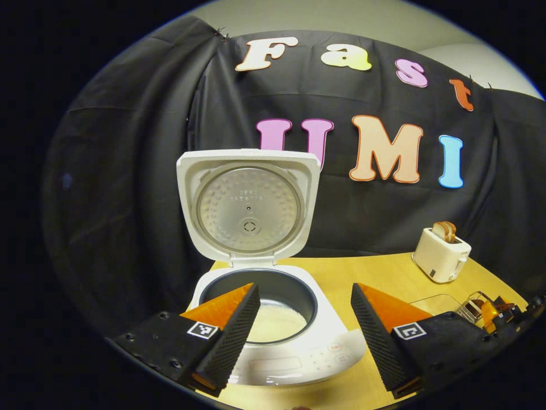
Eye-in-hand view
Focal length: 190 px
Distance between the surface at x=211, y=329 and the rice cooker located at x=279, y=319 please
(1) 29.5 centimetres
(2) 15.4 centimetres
1
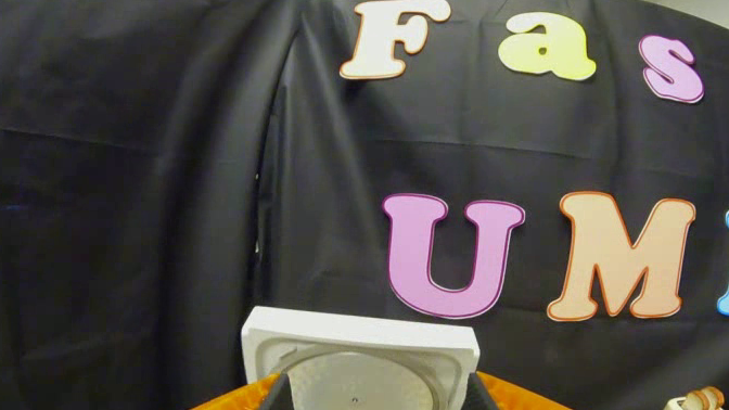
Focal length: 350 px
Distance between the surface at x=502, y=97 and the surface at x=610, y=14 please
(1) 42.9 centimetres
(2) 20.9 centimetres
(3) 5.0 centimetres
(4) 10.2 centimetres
1
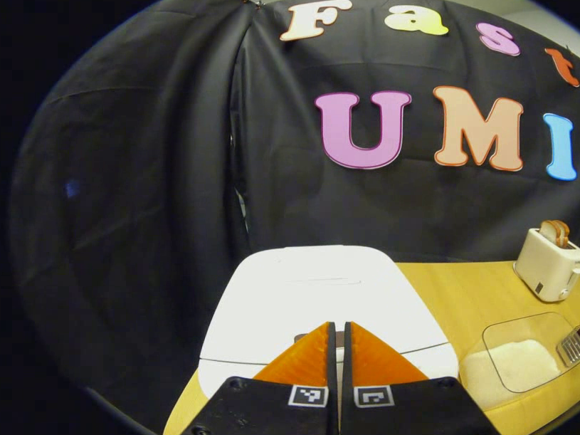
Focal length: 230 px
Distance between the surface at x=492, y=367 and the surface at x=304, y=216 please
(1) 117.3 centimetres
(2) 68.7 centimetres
2
